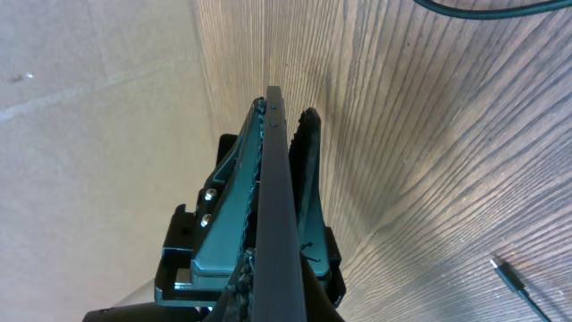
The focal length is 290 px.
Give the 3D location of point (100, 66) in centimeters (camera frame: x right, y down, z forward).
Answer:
(-24.8, -12.6, 39.1)

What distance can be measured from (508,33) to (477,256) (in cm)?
19.1

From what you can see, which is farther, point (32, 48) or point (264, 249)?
point (32, 48)

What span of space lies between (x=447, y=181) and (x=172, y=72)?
423 mm

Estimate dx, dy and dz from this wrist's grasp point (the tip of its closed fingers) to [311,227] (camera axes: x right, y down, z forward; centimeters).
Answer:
(1.4, -0.3, 4.3)

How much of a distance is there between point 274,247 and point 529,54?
18.6cm

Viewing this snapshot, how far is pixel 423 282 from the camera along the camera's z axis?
336mm

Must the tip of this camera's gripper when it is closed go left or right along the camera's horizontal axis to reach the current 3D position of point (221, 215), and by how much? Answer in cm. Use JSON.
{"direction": "left", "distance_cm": 2.8}

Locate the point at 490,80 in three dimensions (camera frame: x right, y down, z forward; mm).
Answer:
(132, -50, 183)

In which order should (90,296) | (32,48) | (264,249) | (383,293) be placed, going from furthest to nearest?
(90,296), (383,293), (32,48), (264,249)

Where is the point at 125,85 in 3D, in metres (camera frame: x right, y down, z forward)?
(-0.237, -0.111, 0.433)

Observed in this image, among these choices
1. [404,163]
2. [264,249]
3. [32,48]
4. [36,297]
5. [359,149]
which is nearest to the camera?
[264,249]

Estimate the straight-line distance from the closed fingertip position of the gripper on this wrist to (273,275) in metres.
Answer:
0.03

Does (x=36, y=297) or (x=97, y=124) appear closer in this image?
(x=97, y=124)

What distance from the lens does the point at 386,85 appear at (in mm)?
242

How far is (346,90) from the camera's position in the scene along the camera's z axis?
278 millimetres

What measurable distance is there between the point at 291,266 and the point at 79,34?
417 mm

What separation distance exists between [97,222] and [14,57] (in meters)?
0.35

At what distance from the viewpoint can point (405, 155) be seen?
10.37 inches

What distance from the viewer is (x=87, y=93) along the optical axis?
15.82 inches

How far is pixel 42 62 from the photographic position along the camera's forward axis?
34.4 centimetres

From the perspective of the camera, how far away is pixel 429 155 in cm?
24.4

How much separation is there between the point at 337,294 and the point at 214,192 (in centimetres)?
8.8

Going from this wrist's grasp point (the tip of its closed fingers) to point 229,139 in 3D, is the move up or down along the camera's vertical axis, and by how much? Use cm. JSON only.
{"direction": "up", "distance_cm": 5.1}

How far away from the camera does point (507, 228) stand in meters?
0.23

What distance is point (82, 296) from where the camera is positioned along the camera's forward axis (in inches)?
27.59

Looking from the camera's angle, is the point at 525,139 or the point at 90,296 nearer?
the point at 525,139
